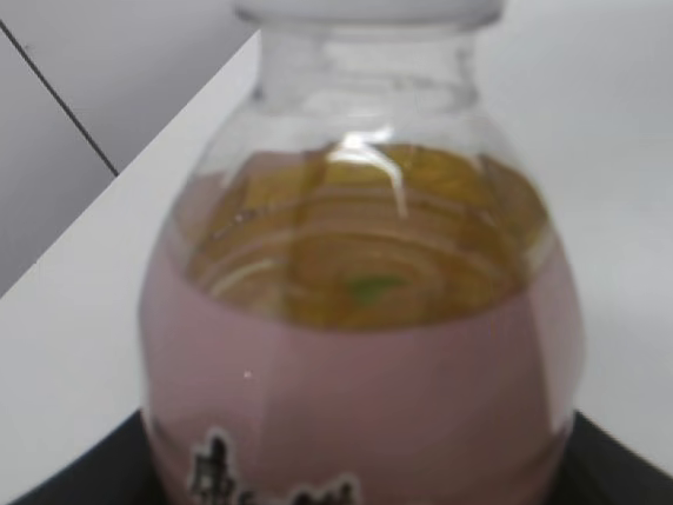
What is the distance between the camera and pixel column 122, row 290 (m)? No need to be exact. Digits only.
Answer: 0.35
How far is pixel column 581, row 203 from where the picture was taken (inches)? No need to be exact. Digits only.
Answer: 11
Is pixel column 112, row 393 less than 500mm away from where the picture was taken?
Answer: yes
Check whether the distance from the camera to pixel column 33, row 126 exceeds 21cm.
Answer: yes
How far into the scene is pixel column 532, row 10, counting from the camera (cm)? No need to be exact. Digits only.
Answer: 41
